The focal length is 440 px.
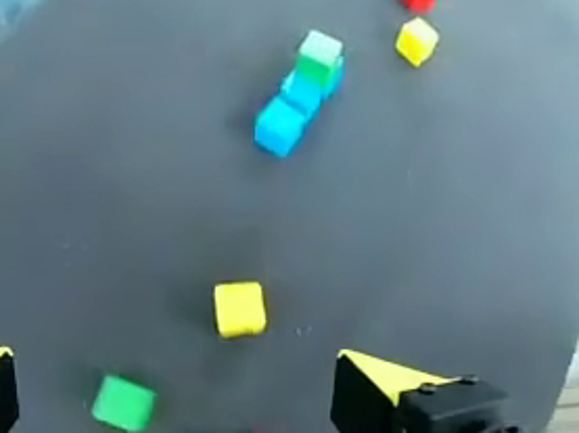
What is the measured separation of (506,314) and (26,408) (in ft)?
1.275

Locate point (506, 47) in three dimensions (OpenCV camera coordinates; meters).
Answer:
(0.279, -0.195, 0.466)

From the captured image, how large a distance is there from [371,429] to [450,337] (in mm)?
267

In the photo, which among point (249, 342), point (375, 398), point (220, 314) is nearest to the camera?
point (375, 398)

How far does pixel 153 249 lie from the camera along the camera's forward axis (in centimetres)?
32.4

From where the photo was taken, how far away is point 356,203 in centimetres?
35.9

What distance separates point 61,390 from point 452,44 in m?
0.508

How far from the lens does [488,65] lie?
447 mm

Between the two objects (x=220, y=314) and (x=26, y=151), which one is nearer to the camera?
(x=220, y=314)

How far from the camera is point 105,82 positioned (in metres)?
0.378

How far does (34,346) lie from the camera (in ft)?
0.922

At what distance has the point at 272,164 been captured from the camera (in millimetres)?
364

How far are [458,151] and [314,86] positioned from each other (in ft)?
0.495

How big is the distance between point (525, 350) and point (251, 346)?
0.235 m

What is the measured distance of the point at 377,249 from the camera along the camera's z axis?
13.62 inches

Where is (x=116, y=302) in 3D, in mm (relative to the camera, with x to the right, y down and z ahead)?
(-126, 65, 304)

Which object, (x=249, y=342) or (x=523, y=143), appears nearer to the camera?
(x=249, y=342)

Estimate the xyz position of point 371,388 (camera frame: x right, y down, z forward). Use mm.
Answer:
(19, 37, 91)

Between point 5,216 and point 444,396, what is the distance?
361 mm

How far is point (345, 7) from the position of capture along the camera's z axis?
0.453 meters

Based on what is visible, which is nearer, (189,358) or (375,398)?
(375,398)

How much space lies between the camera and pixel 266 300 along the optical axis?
32.0 cm

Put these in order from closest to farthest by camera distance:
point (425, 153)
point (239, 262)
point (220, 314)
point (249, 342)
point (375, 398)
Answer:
point (375, 398) → point (220, 314) → point (249, 342) → point (239, 262) → point (425, 153)
